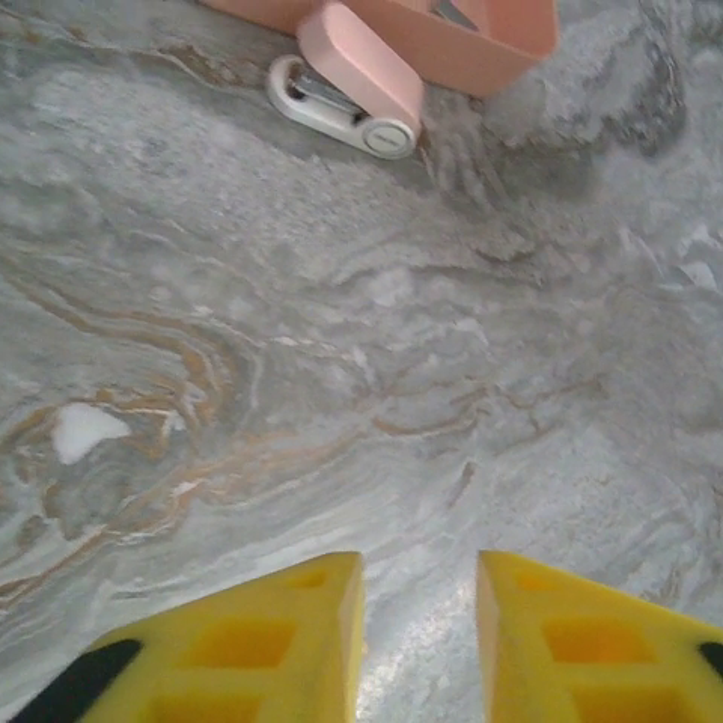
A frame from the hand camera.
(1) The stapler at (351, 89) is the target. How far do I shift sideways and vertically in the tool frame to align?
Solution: 2.8 centimeters left / 6.9 centimeters up
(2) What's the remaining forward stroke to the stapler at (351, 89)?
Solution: 19.3 centimeters
